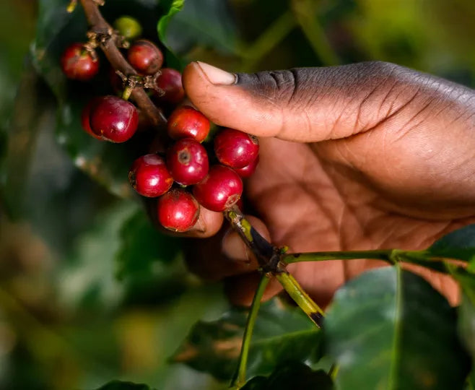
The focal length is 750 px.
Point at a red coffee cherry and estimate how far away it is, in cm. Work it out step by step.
Pixel: (219, 188)
Endpoints: (198, 201), (238, 175)
Size in pixels = √((238 − 198)² + (201 − 175)²) = 48 px
Physical size ≈ 1.4 cm
Depth = focal length × physical size ÷ size in pixels = 750 × 1.4 ÷ 48 = 21.9 cm
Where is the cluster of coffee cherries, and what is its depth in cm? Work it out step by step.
Pixel: (184, 149)
Endpoints: (73, 45), (232, 205)
Size in pixels = √((232 − 73)² + (205 − 45)²) = 226 px
Physical size ≈ 6.6 cm
Depth = focal length × physical size ÷ size in pixels = 750 × 6.6 ÷ 226 = 21.9 cm
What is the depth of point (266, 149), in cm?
31.3
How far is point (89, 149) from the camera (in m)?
0.266
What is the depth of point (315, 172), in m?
0.310
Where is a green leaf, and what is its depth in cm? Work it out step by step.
Pixel: (265, 343)
Endpoints: (175, 353), (318, 331)
Size in pixels = √((318 − 175)² + (353 − 331)²) = 145 px
Physical size ≈ 4.6 cm
Depth = focal length × physical size ÷ size in pixels = 750 × 4.6 ÷ 145 = 23.8 cm
